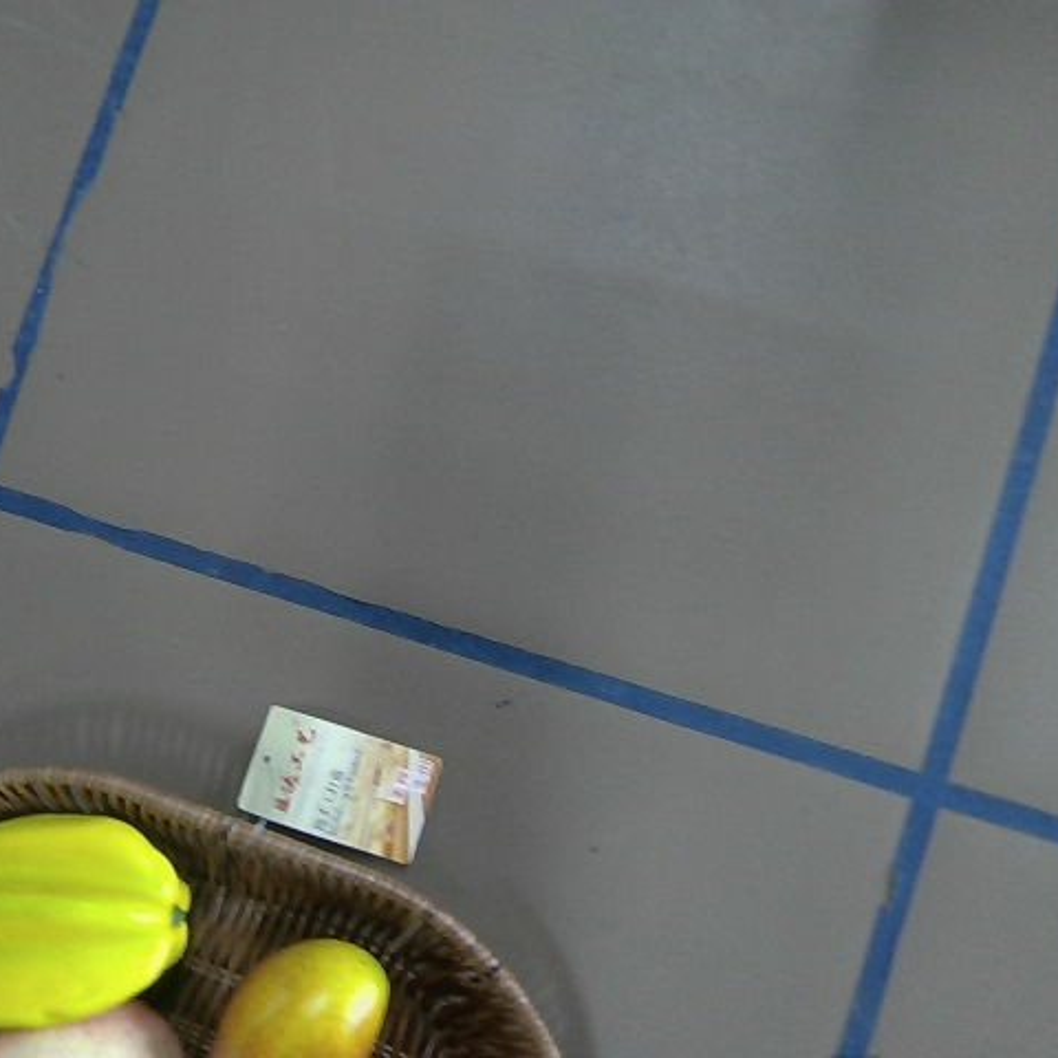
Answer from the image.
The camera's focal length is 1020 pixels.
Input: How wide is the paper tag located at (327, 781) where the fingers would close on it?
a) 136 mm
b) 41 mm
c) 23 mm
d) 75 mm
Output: b)
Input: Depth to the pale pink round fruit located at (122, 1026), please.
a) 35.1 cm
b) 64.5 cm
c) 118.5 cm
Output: a)
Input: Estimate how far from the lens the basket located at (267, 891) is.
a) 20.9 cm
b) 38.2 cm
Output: b)
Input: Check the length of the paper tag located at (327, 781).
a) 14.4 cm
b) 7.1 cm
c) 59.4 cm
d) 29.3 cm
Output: b)
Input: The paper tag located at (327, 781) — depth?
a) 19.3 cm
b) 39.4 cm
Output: b)
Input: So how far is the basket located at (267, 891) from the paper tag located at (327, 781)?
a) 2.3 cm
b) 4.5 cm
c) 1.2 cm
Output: b)
